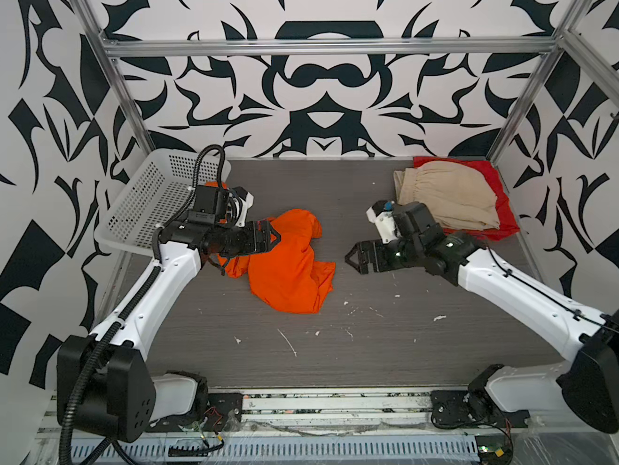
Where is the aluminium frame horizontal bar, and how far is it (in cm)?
(453, 41), 97.4 cm
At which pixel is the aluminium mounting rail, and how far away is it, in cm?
(396, 406), 76.7 cm
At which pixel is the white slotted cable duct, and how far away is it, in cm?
(219, 449), 71.1 cm
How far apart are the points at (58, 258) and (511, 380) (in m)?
0.956
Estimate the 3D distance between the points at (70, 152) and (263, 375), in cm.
69.4
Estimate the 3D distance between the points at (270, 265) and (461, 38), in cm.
79.2
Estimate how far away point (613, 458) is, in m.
0.715
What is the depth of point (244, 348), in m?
0.846
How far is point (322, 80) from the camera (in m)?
1.058
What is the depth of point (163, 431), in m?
0.728
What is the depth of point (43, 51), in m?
0.763
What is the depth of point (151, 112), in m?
1.133
